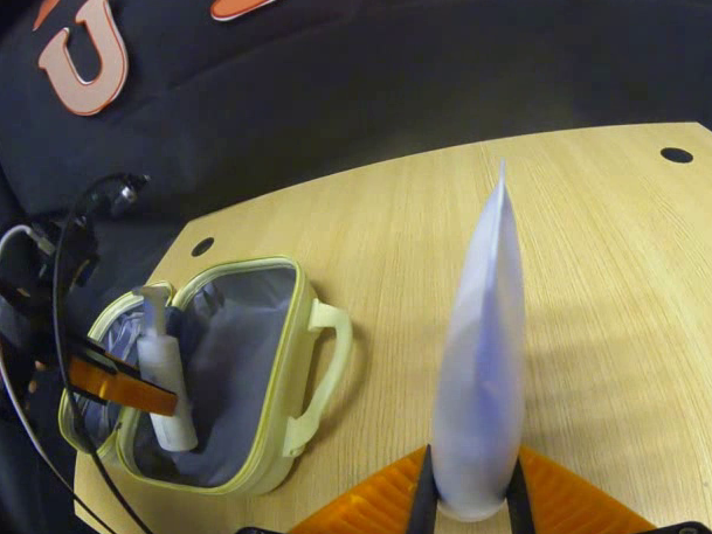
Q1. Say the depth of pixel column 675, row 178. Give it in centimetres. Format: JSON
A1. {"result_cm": 37}

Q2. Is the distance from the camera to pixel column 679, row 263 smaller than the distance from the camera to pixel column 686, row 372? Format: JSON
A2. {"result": false}

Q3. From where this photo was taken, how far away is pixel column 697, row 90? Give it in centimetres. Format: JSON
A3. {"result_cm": 38}

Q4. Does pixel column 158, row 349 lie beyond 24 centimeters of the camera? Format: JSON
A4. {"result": true}

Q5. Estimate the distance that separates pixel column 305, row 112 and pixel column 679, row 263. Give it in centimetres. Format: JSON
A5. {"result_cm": 58}

